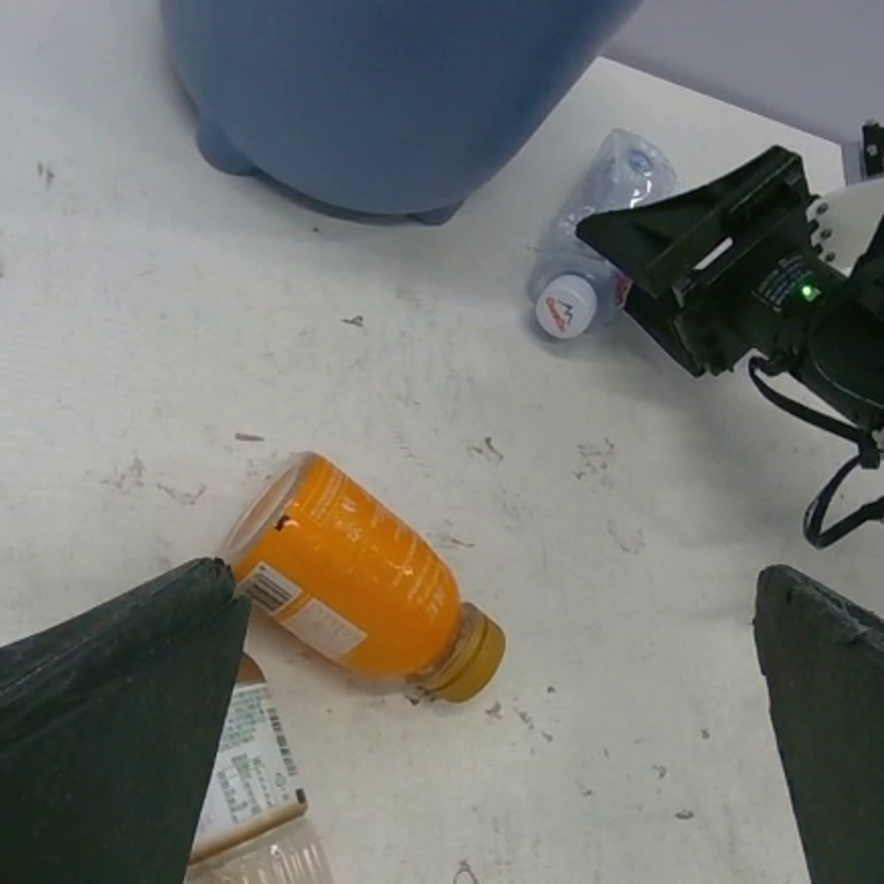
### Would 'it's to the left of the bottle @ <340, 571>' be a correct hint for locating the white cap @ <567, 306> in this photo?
no

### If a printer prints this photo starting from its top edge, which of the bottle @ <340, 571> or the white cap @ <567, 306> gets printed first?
the white cap

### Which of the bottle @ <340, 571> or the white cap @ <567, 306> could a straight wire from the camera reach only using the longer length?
the white cap

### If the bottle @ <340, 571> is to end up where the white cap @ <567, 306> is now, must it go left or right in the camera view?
right

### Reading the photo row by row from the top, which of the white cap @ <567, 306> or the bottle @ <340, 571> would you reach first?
the white cap

